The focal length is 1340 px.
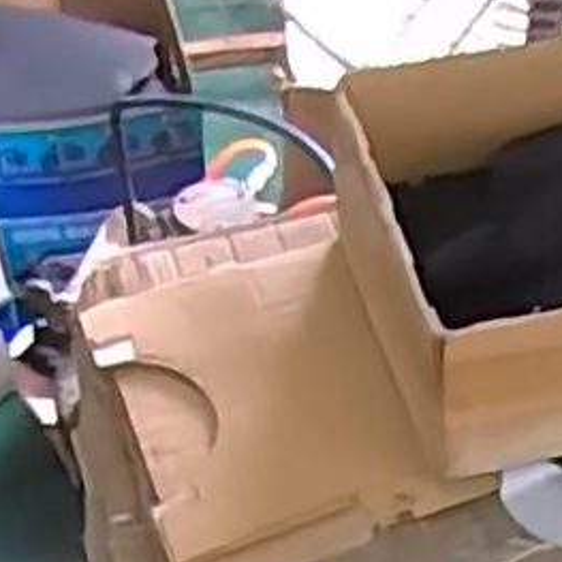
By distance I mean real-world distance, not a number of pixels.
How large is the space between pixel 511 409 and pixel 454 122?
0.291 meters

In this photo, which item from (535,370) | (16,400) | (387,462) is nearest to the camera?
(535,370)

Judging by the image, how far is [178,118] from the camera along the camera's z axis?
6.892 ft

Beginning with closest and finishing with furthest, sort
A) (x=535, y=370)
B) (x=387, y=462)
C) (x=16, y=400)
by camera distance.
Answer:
(x=535, y=370) → (x=387, y=462) → (x=16, y=400)

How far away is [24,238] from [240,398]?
1.311 meters

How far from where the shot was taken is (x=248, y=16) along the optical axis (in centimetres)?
291.8

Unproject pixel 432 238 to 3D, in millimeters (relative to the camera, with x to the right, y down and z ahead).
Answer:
(112, -32, 988)

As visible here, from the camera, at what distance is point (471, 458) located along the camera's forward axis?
848 mm

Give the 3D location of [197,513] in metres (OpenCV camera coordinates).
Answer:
(-0.054, 0.152, 0.872)

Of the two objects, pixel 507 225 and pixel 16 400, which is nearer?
pixel 507 225

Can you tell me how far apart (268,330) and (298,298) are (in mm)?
34

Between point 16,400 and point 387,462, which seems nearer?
point 387,462

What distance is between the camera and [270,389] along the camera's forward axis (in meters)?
0.939

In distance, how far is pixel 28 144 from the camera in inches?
83.29

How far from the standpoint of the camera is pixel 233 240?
1.084m

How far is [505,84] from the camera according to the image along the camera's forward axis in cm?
101.0

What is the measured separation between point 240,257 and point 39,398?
36.52 inches

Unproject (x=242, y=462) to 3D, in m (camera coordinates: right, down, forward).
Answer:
(-0.026, 0.122, 0.897)

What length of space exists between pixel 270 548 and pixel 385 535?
75 mm

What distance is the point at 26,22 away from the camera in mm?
2214

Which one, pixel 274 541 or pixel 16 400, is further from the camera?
pixel 16 400

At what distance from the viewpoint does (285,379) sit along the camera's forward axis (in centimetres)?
94.8

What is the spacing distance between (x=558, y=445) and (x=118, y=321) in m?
0.335
